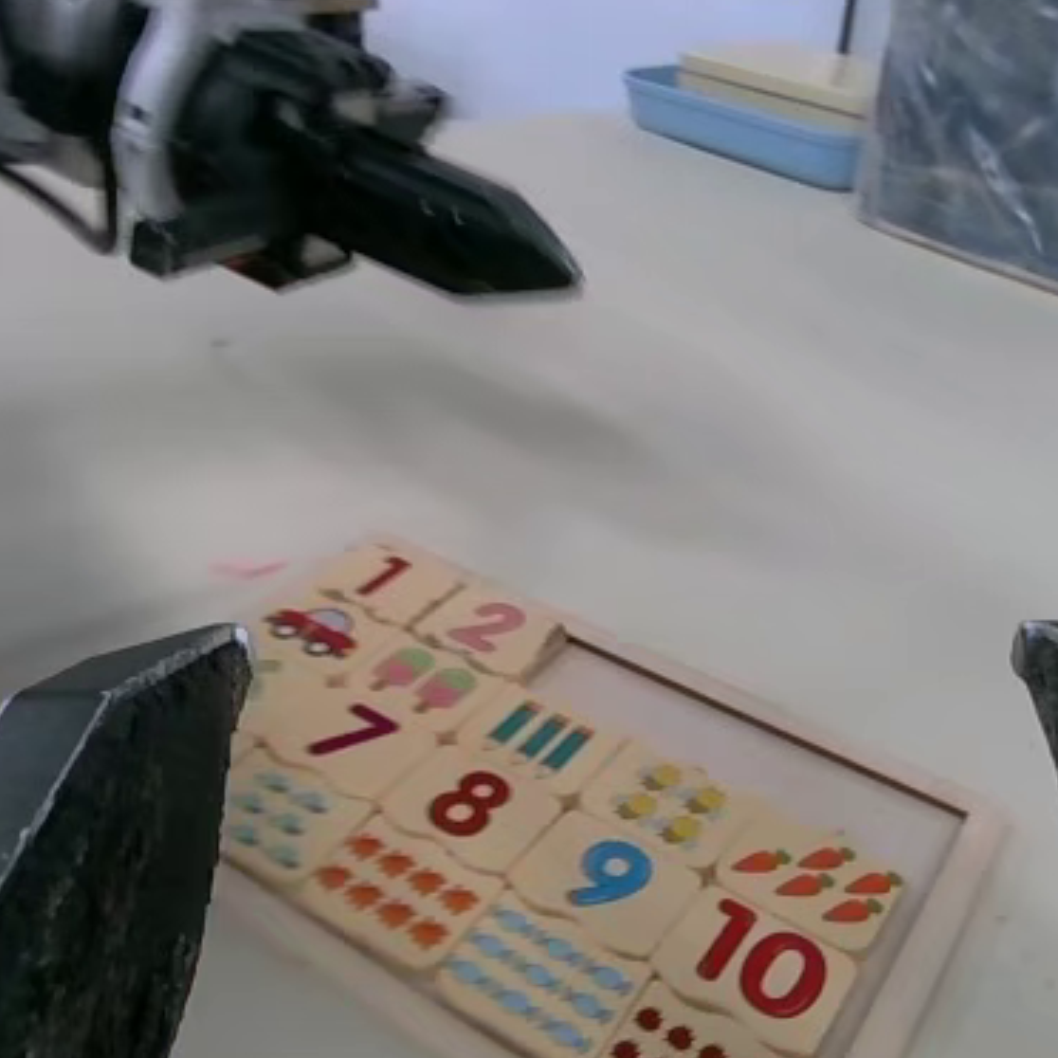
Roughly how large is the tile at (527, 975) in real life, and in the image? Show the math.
Physical size ≈ 3.4 cm
Edge pixels: (468, 939), (614, 1027)
Size in the image = √((614 − 468)² + (1027 − 939)²) = 170 px
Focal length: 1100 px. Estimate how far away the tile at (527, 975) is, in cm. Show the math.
Distance = focal length × physical size / size in the image = 1100 × 3.4 / 170 = 22.0 cm
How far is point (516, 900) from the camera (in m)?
0.229
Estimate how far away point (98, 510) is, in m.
0.358
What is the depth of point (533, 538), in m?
0.352
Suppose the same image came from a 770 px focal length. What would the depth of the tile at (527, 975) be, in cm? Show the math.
Distance = focal length × physical size / size in the image = 770 × 3.4 / 170 = 15.4 cm
